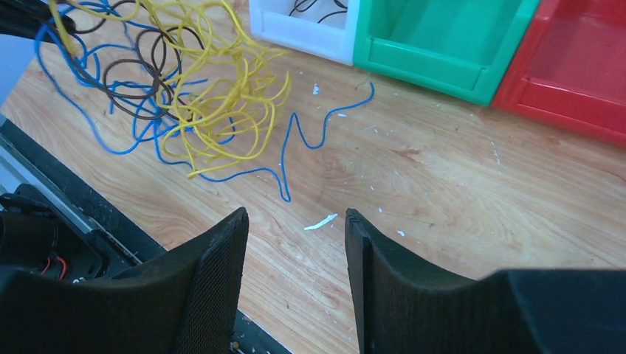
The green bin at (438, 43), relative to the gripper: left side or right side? right
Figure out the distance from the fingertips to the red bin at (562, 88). 0.206 m
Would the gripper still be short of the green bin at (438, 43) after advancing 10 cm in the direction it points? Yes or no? yes
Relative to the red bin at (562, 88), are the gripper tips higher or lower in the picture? lower
